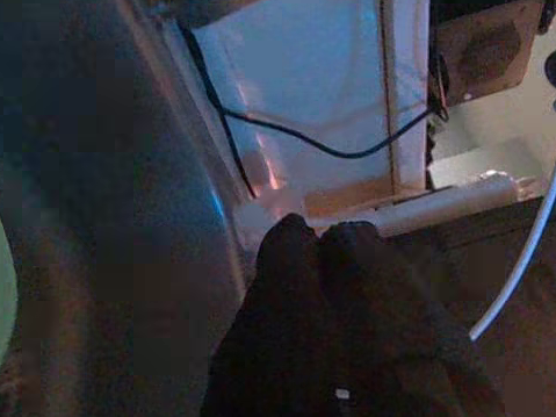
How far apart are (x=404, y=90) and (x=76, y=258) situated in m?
0.39

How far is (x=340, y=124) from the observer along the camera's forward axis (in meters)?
0.57

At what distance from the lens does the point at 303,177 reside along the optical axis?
638mm

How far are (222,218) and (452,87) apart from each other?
34.7cm

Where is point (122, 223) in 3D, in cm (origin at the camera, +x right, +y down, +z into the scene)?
(-15.0, 1.5, 44.9)

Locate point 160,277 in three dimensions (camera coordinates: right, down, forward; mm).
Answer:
(-116, 68, 462)

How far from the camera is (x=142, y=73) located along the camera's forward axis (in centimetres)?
36.3

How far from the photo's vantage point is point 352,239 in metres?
0.08

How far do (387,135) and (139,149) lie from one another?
317mm

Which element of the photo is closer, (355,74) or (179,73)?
(179,73)

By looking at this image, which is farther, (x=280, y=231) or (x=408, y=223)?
(x=408, y=223)

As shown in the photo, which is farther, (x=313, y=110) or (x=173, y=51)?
(x=313, y=110)

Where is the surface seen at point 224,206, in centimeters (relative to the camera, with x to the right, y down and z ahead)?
(-5.4, -0.2, 47.2)

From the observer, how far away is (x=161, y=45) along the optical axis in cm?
36.7

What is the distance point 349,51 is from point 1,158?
1.115 feet

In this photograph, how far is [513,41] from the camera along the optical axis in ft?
1.86

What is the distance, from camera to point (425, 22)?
0.46m

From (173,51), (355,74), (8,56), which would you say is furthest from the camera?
(355,74)

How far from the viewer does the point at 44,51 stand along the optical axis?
0.33 meters

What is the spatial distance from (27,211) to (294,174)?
0.33m

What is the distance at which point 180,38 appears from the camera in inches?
16.77

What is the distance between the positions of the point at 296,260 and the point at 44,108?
354mm

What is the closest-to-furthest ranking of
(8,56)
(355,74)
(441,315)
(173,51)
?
(441,315) < (8,56) < (173,51) < (355,74)
